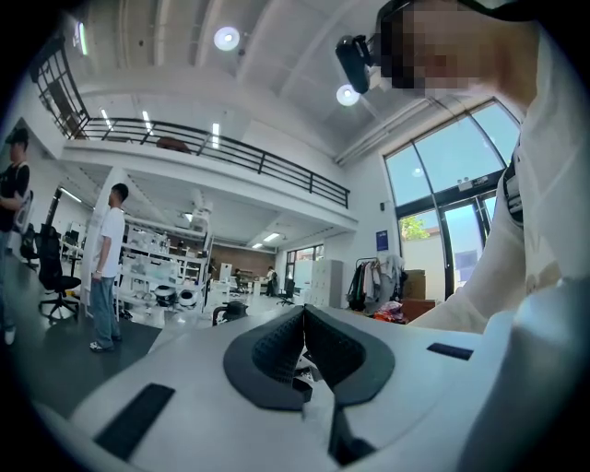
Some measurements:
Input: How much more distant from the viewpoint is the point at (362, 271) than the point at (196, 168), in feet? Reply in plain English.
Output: Around 2.8 ft, I think.
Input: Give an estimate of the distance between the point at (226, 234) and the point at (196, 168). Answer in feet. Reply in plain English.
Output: Close to 12.8 ft.
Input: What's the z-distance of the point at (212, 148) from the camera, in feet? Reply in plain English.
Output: Estimated at 7.8 ft.
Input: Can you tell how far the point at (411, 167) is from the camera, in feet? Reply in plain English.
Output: I'd say 9.3 ft.
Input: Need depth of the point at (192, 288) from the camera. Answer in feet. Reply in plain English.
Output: 5.7 ft from the camera.
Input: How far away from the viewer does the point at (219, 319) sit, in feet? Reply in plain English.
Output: Looks like 1.8 ft.
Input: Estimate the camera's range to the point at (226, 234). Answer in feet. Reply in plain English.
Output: About 18.1 ft from the camera.
